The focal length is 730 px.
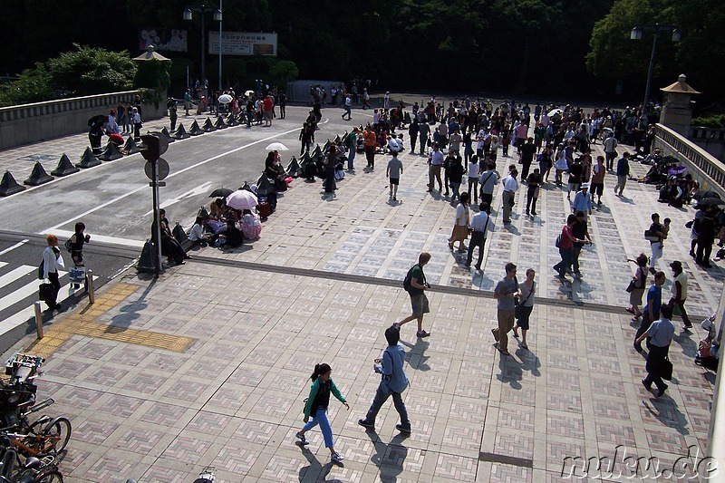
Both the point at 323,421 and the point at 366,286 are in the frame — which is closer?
the point at 323,421

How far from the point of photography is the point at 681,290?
14.2m

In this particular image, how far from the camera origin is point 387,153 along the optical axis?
105 feet

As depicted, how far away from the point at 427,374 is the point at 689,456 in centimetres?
411

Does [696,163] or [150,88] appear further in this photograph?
[150,88]

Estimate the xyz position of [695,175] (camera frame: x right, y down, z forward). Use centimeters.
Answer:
(1267, -252, 2769)

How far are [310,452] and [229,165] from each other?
19.2 m

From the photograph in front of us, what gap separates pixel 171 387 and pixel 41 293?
4264 mm

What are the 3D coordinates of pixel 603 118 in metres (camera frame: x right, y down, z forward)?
(13.95, -7.15, 42.19)

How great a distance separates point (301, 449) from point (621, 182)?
18.6 metres

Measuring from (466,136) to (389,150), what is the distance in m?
4.63

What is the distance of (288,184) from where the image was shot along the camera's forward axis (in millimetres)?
24828

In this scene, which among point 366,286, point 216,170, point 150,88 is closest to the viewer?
point 366,286

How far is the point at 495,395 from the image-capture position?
11.6 meters

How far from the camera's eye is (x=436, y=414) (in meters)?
11.0

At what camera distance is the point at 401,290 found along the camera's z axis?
52.0 ft

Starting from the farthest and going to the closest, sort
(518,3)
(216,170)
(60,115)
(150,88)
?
(518,3)
(150,88)
(60,115)
(216,170)

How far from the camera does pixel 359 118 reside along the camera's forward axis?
4447 centimetres

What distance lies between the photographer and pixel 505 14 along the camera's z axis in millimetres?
61500

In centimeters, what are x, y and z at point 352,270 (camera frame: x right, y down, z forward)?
(-24, 68, 1702)

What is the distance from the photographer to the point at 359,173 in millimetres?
27578

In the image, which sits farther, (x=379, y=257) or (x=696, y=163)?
(x=696, y=163)

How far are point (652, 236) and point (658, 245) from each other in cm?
25
